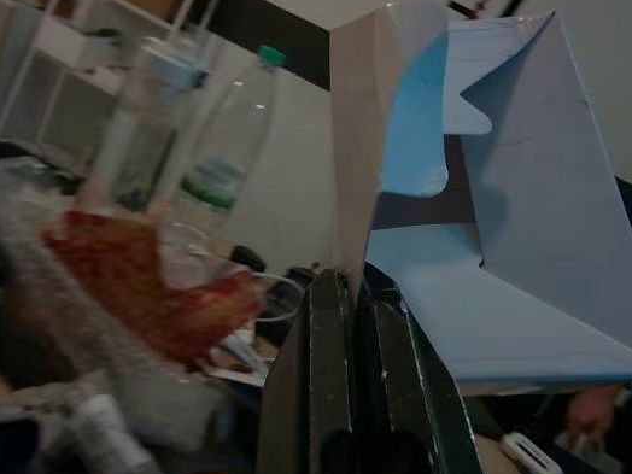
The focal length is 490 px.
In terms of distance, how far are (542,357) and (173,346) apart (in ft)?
0.737

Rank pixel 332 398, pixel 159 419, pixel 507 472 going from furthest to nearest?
pixel 507 472 → pixel 159 419 → pixel 332 398

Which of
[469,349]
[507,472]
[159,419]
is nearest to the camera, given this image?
[469,349]

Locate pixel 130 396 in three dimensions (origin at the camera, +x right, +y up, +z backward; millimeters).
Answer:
(-93, -79, -248)

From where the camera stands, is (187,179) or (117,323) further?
(187,179)

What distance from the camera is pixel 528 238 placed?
145mm

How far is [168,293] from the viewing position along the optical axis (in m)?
0.306

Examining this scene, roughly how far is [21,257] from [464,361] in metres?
0.264

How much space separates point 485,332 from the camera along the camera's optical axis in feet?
0.413

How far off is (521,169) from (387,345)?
9.9 cm

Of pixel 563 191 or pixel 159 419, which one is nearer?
pixel 563 191

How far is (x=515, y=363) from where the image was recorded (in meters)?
0.117

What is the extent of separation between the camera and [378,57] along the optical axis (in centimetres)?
9.6

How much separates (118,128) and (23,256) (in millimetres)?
266

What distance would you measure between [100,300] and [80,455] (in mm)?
88

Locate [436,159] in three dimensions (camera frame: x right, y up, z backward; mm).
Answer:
(23, 15, -93)

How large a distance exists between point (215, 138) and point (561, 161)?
499 millimetres

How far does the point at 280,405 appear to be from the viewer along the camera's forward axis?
7.1 cm

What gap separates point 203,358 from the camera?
12.16 inches

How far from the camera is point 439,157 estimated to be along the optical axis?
93mm

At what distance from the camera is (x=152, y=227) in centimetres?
34.0

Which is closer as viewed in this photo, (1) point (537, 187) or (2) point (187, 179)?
(1) point (537, 187)

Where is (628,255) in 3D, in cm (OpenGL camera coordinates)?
(8.1, -0.5, -12.8)
